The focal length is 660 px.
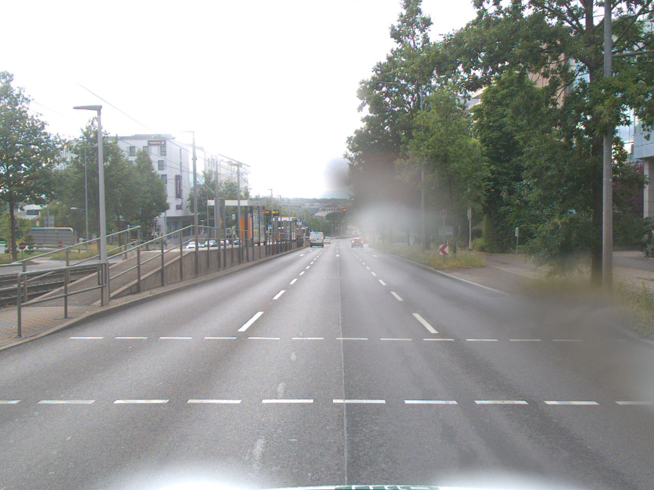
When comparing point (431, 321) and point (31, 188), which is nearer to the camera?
point (431, 321)

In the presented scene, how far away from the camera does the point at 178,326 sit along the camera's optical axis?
1188cm

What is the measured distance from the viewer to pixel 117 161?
73.2 m

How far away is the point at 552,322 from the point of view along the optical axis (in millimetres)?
12674

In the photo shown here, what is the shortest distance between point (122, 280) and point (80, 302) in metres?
2.85

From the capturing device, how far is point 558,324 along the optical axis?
40.7 ft

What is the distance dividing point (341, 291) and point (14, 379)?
41.9ft

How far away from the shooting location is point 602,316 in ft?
41.0

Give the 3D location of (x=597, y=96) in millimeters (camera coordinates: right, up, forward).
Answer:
(5565, 2923, 13367)

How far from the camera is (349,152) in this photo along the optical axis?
47871mm

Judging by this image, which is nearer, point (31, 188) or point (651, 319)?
point (651, 319)

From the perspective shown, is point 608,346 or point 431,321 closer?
point 608,346

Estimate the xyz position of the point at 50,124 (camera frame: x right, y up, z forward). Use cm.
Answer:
(-2198, 912, 5336)

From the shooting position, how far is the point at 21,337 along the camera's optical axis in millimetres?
10349

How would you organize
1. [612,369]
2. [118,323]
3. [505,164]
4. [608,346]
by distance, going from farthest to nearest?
1. [505,164]
2. [118,323]
3. [608,346]
4. [612,369]

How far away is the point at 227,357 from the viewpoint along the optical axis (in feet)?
28.8

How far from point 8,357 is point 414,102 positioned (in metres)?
39.4

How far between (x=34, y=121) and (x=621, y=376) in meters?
55.0

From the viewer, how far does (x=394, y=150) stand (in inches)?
1732

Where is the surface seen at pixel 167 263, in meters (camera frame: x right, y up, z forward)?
(-5.04, -0.56, 21.14)

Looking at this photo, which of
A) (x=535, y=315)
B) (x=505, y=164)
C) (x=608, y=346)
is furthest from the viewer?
(x=505, y=164)

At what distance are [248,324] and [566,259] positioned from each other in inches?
331

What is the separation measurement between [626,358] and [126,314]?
9471 mm
